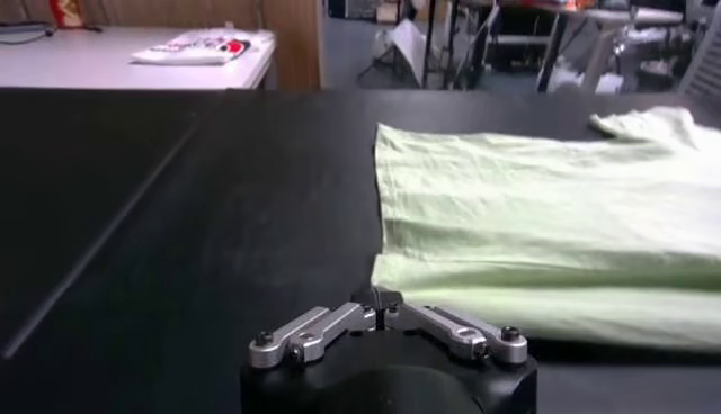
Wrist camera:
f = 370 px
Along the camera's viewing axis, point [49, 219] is 0.337 metres out.
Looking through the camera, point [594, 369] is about 0.228 metres away.
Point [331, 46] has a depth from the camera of 4.376 metres.
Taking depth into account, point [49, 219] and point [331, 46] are 4.474 metres apart.
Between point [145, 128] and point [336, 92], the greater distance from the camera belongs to point [336, 92].
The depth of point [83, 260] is 0.297 metres.
